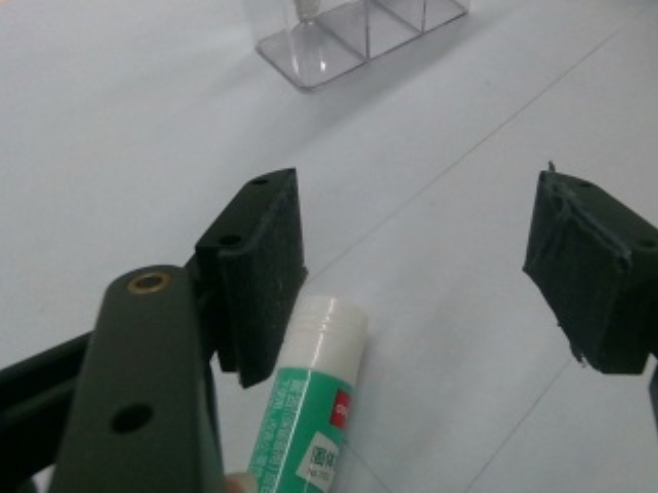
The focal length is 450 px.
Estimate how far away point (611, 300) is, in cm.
8.1
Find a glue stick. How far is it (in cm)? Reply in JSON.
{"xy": [295, 461], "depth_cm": 12.3}
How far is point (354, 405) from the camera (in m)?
0.153
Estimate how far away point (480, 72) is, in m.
0.249
